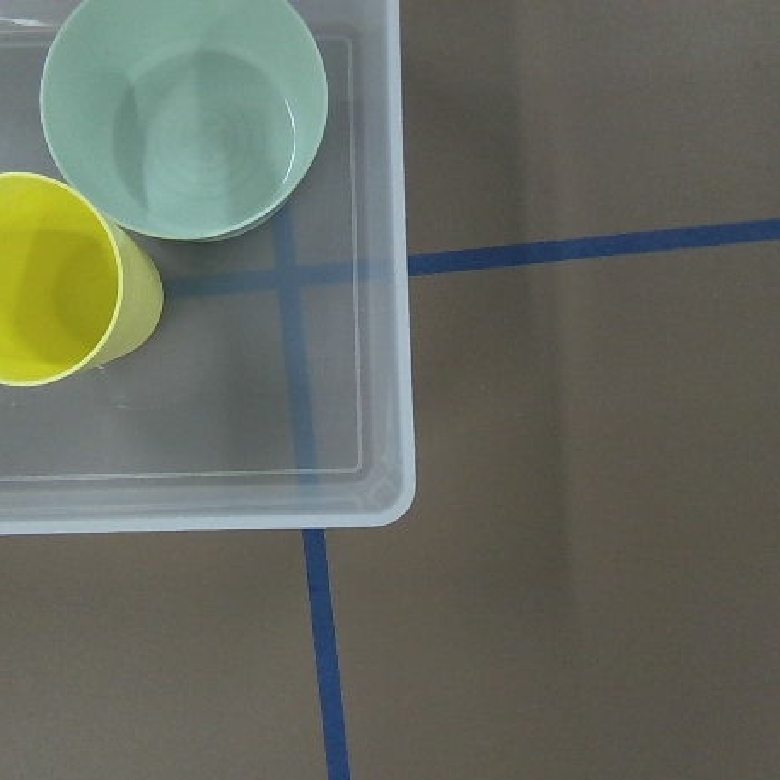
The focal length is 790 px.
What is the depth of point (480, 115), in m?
0.38
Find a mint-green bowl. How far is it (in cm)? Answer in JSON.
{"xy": [185, 106], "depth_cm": 37.3}
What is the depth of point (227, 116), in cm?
37.3
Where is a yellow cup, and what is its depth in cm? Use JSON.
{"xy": [36, 291], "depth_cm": 35.5}
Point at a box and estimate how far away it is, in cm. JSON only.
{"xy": [260, 413], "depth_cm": 37.0}
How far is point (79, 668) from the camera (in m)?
0.36
